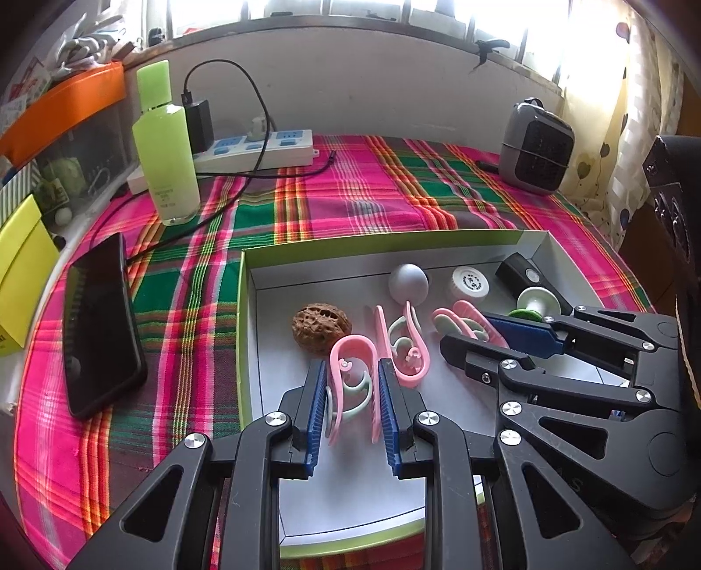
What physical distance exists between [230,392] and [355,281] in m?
0.10

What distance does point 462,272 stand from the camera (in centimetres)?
16.2

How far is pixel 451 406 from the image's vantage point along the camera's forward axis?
128mm

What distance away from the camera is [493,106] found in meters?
0.41

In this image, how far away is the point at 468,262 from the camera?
0.622ft

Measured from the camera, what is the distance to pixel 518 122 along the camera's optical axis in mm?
252

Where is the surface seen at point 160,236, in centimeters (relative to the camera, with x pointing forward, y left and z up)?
(19.9, 17.5, 5.6)

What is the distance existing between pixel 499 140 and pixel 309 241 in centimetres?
59.3

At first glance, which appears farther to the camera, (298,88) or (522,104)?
(298,88)

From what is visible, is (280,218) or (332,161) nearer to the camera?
(280,218)

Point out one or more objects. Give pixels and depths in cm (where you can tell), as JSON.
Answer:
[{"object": "phone", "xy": [101, 324]}, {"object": "walnut", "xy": [322, 327], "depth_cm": 12.5}, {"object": "grey ball", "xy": [408, 283], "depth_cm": 15.0}, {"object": "white cap", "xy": [470, 283], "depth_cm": 15.8}]

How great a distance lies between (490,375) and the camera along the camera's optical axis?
0.346ft

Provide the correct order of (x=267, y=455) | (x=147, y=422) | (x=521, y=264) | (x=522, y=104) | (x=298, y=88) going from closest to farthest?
(x=267, y=455)
(x=147, y=422)
(x=521, y=264)
(x=522, y=104)
(x=298, y=88)

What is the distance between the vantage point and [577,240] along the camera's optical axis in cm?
25.5

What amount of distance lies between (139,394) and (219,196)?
0.21 metres

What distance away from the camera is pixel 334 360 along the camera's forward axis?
11.5 centimetres

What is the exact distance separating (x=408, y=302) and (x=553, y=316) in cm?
8.5

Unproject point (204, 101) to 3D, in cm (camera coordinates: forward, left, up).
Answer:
(23.0, 18.0, 24.2)
